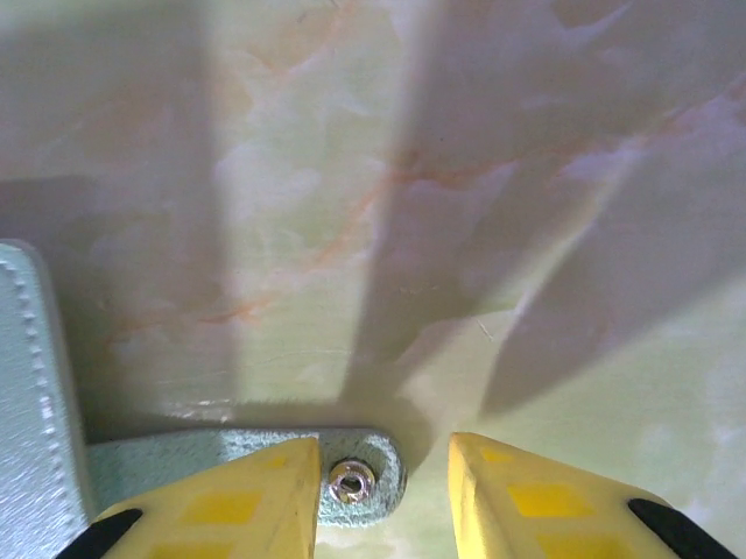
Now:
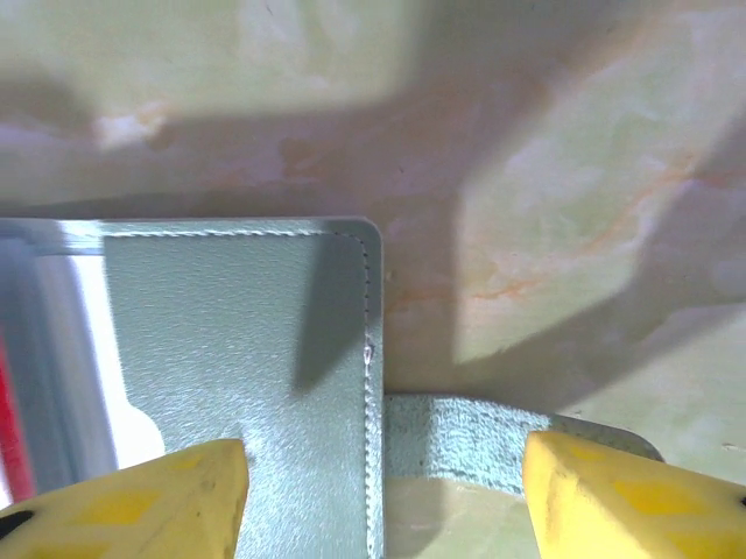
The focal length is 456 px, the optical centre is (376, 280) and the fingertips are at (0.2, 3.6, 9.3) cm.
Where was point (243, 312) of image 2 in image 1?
out of view
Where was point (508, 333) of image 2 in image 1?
[248, 359]
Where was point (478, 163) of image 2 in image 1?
[180, 173]
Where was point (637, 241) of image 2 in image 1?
[371, 250]
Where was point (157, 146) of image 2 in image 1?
out of view
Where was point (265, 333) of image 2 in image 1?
out of view
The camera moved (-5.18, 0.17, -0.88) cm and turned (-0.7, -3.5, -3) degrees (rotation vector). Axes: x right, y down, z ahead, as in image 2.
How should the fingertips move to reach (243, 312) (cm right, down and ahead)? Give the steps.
Same point in image 1: out of view, so can't triangulate
Depth by eye ≈ 9.6 cm
Right of the camera = (x - centre x) * depth / focal length = (243 - 376) * 9.6 / 456 = -2.8 cm
Down from the camera = (y - centre y) * depth / focal length = (312 - 280) * 9.6 / 456 = 0.7 cm
Offset = (right, down, depth) - fingertips = (-2.8, 0.7, 9.6) - (0.2, 3.6, 9.3) = (-3.0, -2.9, 0.3) cm
Would closing now pinch that exact spot? no
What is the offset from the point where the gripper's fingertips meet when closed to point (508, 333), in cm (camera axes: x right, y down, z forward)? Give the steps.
Same point in image 1: (248, 359)
Lens distortion: small
Without the rotation = (248, 359) rotated by (0.7, 3.5, 3) degrees = (274, 346)
Shift in x = 274 - 508 = -234 px
Pixels from centre = 274 - 376 = -102 px
Depth = (focal length * move right - pixels from centre * move ahead) / shift = (456 * (-5.18) - (-102) * (-0.88)) / (-234) = (-2362.08 - 89.76) / (-234) = -2451.84 / (-234) = 10.5 cm
Right of the camera = (x - centre x) * depth / focal length = (508 - 376) * 10.5 / 456 = 3.0 cm
Down from the camera = (y - centre y) * depth / focal length = (333 - 280) * 10.5 / 456 = 1.2 cm
Offset = (right, down, depth) - fingertips = (3.0, 1.2, 10.5) - (0.2, 3.6, 9.3) = (2.8, -2.4, 1.2) cm
Would closing now pinch that exact spot? no
